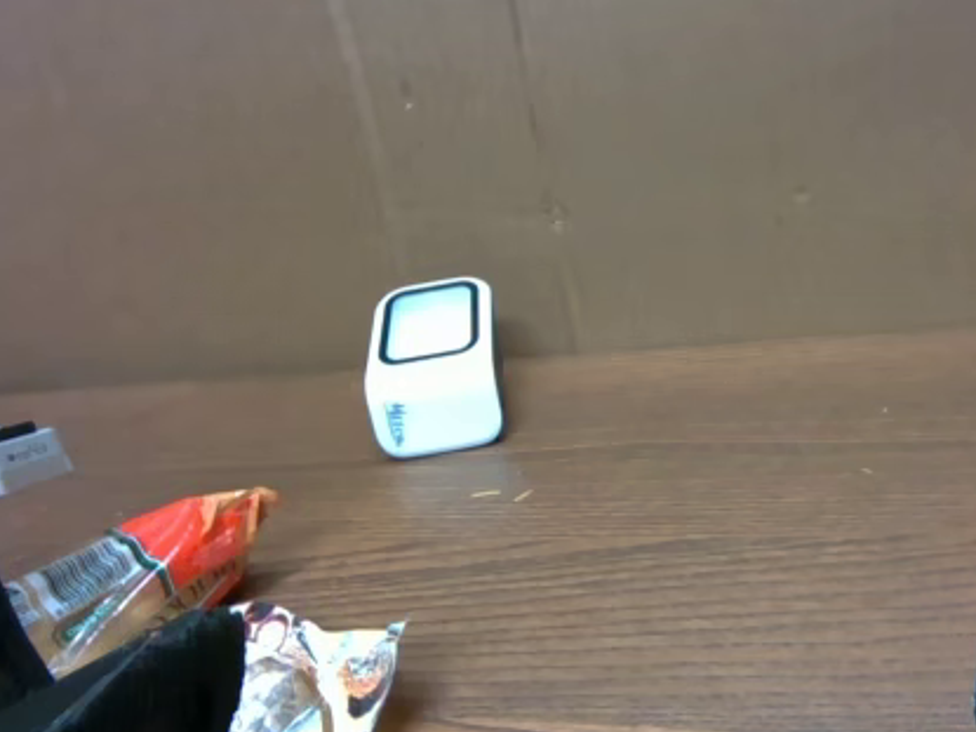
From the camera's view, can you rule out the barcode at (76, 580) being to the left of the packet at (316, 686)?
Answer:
no
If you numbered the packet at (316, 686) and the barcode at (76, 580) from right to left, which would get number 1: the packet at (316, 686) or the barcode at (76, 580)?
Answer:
the packet
